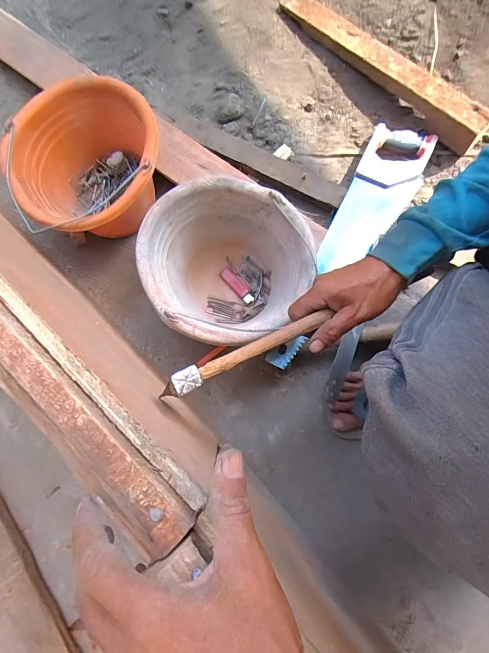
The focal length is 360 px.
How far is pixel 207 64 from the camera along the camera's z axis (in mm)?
766

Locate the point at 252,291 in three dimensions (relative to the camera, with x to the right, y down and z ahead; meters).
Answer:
(0.016, -0.066, 0.673)

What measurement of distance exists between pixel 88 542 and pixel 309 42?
0.915 meters

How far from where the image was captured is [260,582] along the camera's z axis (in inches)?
6.90

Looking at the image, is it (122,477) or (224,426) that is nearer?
(122,477)

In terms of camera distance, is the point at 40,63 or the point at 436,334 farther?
the point at 40,63

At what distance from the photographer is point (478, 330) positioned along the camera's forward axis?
268mm

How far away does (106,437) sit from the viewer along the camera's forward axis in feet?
0.739

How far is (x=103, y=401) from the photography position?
9.64 inches

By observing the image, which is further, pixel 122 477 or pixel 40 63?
pixel 40 63

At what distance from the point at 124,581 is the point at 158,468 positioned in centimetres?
7.0

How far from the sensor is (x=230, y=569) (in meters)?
0.179

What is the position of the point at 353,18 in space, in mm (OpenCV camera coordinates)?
(226, -634, 742)

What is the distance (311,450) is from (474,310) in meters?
0.421

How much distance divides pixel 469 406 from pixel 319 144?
67.4cm

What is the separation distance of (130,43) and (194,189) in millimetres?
518

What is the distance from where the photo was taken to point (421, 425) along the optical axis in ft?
0.685

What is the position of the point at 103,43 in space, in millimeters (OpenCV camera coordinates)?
(-309, -621, 790)

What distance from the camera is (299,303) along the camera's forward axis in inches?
15.46

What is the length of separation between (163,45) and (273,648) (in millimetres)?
1003

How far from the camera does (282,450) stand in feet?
2.082

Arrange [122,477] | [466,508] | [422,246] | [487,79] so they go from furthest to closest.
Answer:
1. [487,79]
2. [422,246]
3. [122,477]
4. [466,508]

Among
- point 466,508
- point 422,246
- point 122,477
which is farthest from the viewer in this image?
point 422,246
